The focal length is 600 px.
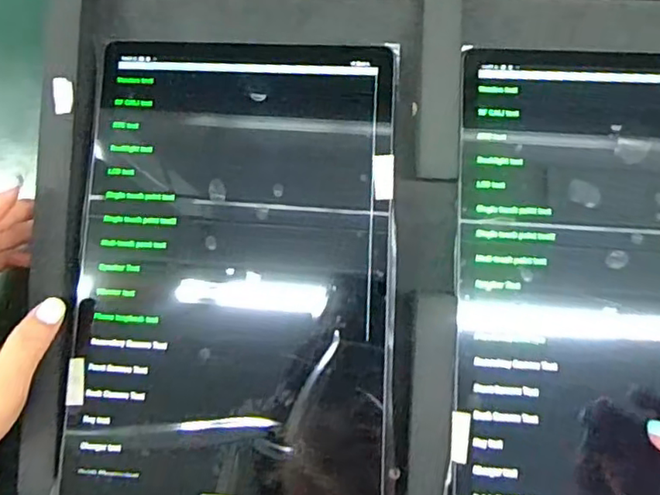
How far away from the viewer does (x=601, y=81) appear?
0.325 m

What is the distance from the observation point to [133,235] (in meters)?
0.330

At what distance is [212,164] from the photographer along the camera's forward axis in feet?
1.082

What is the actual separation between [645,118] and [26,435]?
0.370 m

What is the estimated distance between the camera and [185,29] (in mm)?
338

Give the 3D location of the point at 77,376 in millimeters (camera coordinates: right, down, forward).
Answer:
(-134, 67, 324)

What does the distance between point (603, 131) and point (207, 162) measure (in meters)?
0.216

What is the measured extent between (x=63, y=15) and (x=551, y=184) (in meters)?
0.281

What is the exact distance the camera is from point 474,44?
327mm

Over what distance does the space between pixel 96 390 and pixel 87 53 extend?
0.184 metres

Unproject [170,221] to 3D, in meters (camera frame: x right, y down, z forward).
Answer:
(-0.089, -0.015, 0.331)

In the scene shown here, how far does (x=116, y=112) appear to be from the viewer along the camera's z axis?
1.083 ft

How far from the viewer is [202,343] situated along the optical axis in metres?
0.321

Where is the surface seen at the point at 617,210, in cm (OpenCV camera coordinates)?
(15.0, -2.0, 32.0)

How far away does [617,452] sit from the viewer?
1.035 ft

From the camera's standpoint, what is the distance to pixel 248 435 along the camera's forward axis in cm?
32.2

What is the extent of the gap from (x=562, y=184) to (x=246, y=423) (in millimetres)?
209
